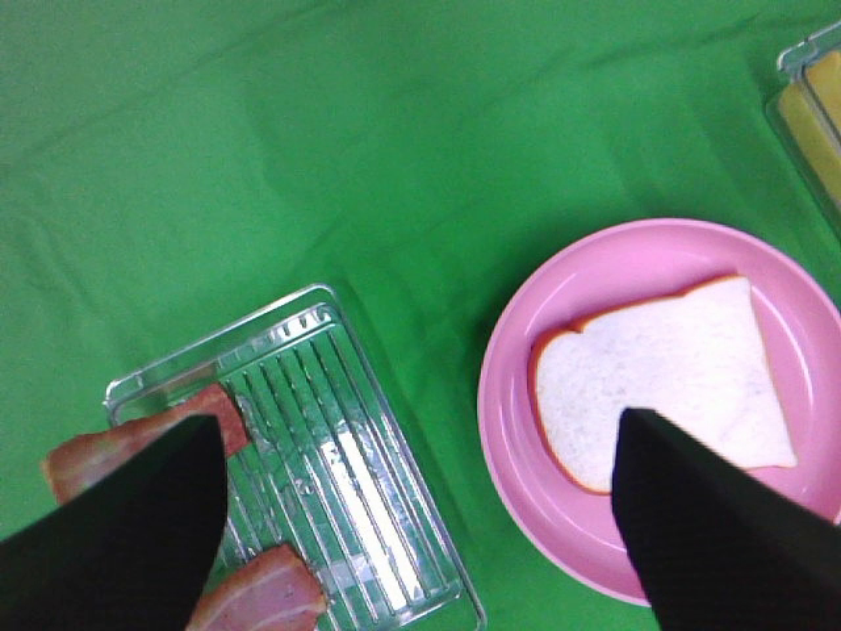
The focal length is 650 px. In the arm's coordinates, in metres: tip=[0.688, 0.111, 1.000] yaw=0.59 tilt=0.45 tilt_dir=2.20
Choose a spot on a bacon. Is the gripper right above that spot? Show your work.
Bacon: pixel (86, 459)
Where the gripper would land: (415, 378)
Gap right in the image: about -0.156 m
Gap up in the image: about -0.037 m
Image right, in the arm's axes = (cos(yaw), sin(yaw)) = (cos(0.59), sin(0.59)) = (0.831, 0.556)
Image up, in the arm's axes = (-sin(yaw), cos(yaw)) = (-0.556, 0.831)
Move = gap right * image right + gap up * image up = -0.156 * (0.831, 0.556) + (-0.037) * (-0.556, 0.831) = (-0.109, -0.117) m
New position = tip + move = (0.688, 0.111) + (-0.109, -0.117) = (0.579, -0.006) m
Length of the move = sqrt((-0.109)^2 + (-0.117)^2) = 0.160 m
Lined up (within 0.02 m)? 0.160 >= 0.02, so no
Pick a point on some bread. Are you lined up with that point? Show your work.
Bread: pixel (681, 355)
Where the gripper would land: (415, 378)
Gap right in the image: about 0.146 m
Gap up in the image: about 0.017 m
Image right, in the arm's axes = (cos(yaw), sin(yaw)) = (cos(0.59), sin(0.59)) = (0.831, 0.556)
Image up, in the arm's axes = (-sin(yaw), cos(yaw)) = (-0.556, 0.831)
Move = gap right * image right + gap up * image up = 0.146 * (0.831, 0.556) + 0.017 * (-0.556, 0.831) = (0.112, 0.095) m
New position = tip + move = (0.688, 0.111) + (0.112, 0.095) = (0.800, 0.206) m
Length of the move = sqrt(0.112^2 + 0.095^2) = 0.147 m
Lined up (within 0.02 m)? 0.147 >= 0.02, so no
